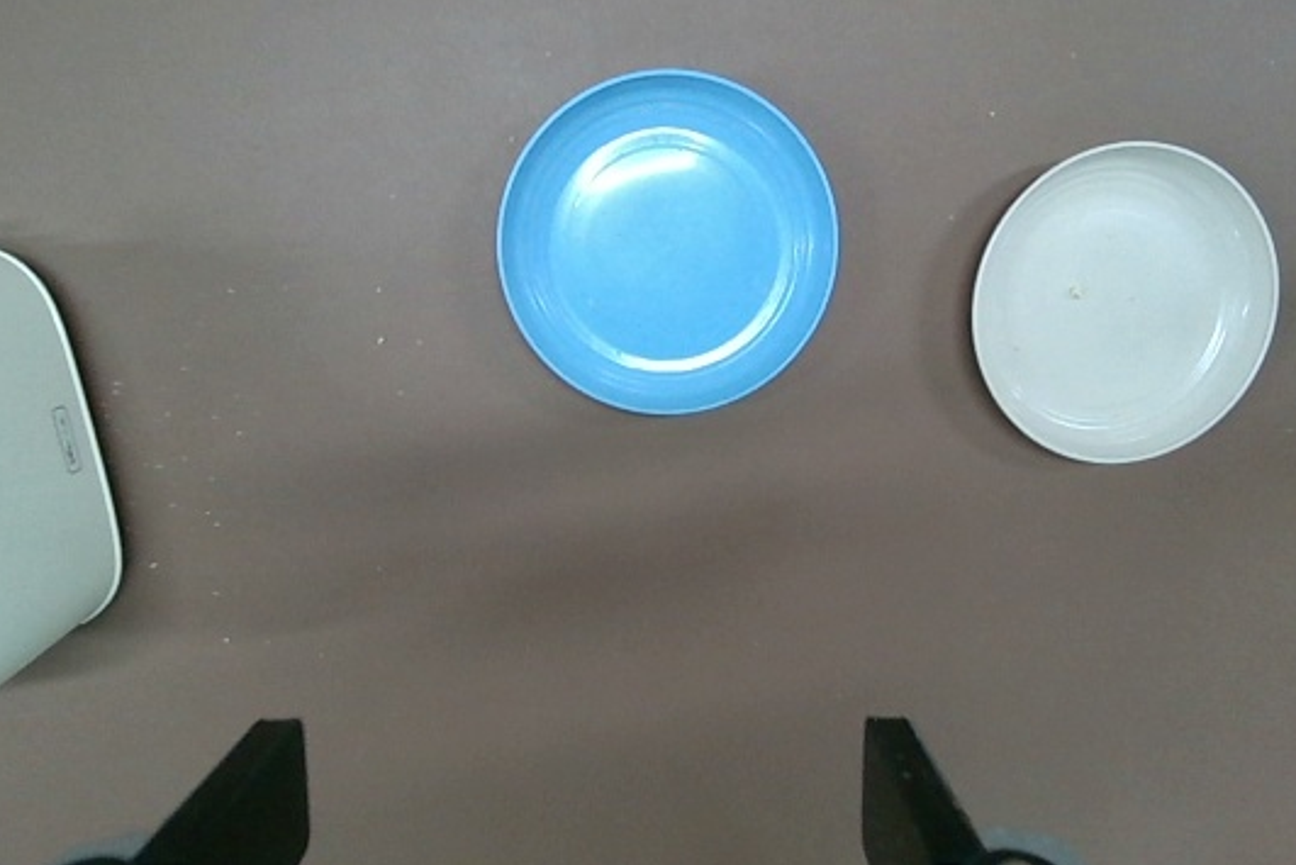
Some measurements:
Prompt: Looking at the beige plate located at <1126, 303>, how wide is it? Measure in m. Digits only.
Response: 0.199

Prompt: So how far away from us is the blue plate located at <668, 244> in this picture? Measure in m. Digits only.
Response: 0.562

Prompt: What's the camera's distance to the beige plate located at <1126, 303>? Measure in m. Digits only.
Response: 0.592

